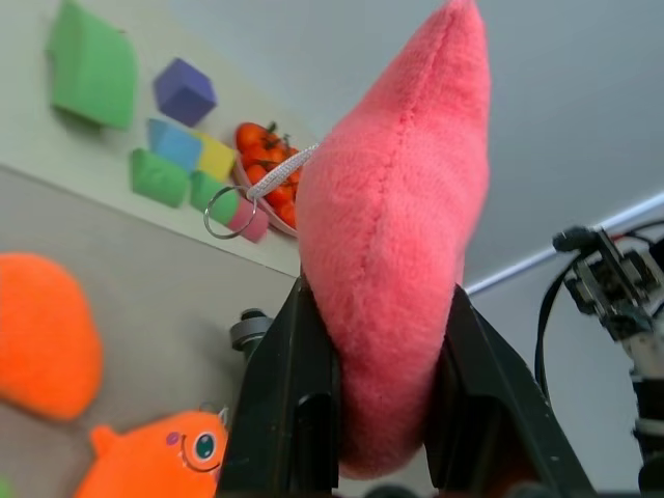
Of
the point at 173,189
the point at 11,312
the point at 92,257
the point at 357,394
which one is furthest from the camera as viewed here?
the point at 173,189

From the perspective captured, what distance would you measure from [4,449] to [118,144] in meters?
0.277

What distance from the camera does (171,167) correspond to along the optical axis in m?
0.396

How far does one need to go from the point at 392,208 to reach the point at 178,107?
468mm

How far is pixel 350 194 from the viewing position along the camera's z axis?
6.5cm

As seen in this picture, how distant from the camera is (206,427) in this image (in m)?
0.256

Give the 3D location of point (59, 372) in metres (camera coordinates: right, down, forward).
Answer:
(-0.148, 0.067, 0.219)

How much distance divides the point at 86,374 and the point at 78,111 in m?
0.221

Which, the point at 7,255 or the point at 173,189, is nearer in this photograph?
the point at 7,255

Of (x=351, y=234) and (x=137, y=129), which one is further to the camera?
(x=137, y=129)

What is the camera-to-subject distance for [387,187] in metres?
0.063

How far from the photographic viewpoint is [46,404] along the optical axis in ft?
0.712

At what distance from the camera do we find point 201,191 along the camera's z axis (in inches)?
17.03

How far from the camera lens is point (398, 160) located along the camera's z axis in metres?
0.066

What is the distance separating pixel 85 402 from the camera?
23.1 cm

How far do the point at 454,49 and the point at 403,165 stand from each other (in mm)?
28

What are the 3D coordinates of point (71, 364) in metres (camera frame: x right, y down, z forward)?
(-0.145, 0.064, 0.224)

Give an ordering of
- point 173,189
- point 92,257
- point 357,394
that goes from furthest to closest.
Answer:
point 173,189, point 92,257, point 357,394

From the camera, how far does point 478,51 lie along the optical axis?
7.7cm

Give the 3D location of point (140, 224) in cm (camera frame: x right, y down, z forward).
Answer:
(-17.0, -2.3, 36.2)

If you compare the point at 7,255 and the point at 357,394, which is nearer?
the point at 357,394

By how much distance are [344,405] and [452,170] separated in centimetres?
4.3

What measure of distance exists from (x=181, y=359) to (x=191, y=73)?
32.8cm
